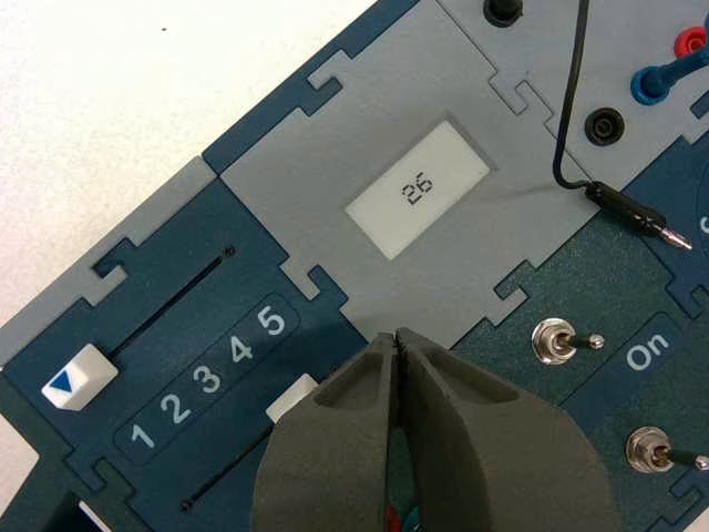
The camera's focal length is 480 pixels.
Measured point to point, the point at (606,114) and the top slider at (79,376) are 0.199 m apart.
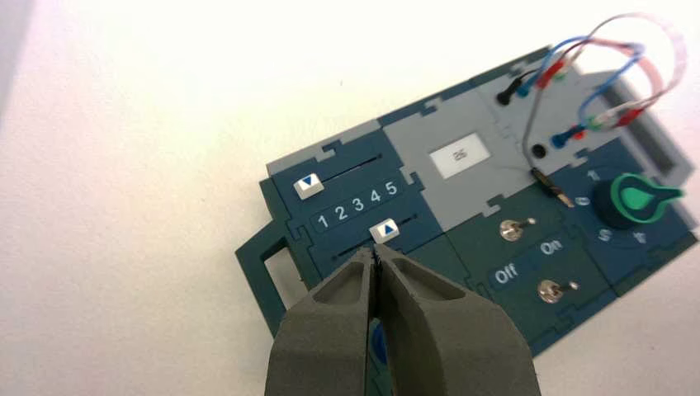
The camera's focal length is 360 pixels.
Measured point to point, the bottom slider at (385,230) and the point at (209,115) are 0.239 m apart.
